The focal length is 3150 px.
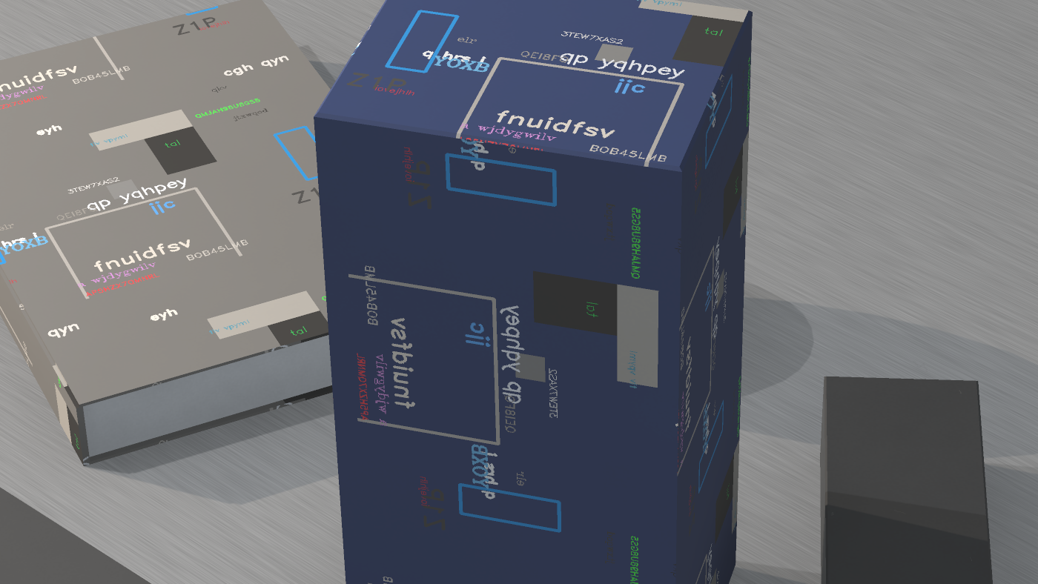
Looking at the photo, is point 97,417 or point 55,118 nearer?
point 97,417

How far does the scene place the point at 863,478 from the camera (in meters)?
0.838

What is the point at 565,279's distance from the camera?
72.3 cm

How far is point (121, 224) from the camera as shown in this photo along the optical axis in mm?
949

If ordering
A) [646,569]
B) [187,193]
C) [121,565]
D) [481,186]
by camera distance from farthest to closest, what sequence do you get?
[187,193]
[121,565]
[646,569]
[481,186]

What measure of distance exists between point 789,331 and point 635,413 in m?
0.204

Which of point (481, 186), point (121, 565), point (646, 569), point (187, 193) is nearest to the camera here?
point (481, 186)

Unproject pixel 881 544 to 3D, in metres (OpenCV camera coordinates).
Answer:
(0.094, 0.065, 0.817)

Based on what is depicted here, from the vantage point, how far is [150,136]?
0.987 m

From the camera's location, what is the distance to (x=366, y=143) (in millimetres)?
716

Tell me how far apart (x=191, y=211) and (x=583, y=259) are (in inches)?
10.34

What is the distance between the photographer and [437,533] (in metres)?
0.782

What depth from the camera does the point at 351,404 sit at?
2.510 feet

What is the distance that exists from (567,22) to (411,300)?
0.248ft

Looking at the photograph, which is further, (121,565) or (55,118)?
(55,118)

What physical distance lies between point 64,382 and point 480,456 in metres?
0.175

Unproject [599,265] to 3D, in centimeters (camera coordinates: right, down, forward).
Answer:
(1.8, -0.6, 71.8)

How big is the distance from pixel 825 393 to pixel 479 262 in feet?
0.563

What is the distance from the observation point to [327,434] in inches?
35.55

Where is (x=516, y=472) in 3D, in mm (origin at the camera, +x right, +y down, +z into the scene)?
(-1, 44, 763)

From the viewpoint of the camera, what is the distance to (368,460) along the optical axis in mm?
774

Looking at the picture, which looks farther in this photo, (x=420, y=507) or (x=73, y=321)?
(x=73, y=321)

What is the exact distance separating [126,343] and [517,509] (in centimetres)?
17.8
